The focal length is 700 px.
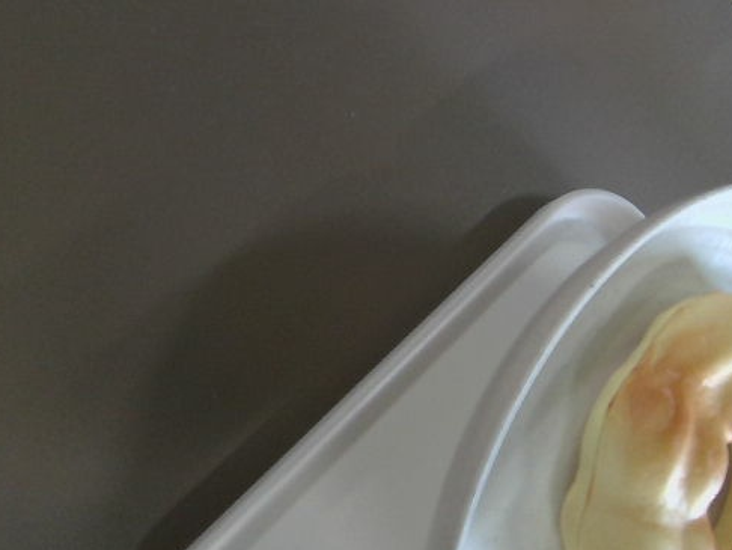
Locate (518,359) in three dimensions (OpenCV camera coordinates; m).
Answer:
(0.039, 0.022, 0.178)

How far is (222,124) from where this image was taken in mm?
200

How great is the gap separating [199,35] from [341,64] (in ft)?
0.15

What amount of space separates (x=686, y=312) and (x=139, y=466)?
151mm

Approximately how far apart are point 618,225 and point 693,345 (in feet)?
0.35

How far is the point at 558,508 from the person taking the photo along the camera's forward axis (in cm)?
18.7

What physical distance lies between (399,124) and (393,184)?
0.02 m

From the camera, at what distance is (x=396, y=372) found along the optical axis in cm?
22.4

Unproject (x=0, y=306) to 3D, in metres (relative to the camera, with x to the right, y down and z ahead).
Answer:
(-0.089, 0.008, 0.171)

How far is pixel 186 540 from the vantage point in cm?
19.1

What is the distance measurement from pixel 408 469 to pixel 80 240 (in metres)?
0.12

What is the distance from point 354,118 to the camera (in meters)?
0.22

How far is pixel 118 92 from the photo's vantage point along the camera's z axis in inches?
7.32

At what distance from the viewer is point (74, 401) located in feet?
0.58

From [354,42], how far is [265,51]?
0.03m

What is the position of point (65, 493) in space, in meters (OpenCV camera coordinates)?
(-0.076, 0.055, 0.176)

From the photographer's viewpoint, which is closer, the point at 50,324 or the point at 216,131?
the point at 50,324

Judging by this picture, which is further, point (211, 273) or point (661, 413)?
point (211, 273)

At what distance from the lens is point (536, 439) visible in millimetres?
183

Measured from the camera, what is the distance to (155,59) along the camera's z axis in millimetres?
191
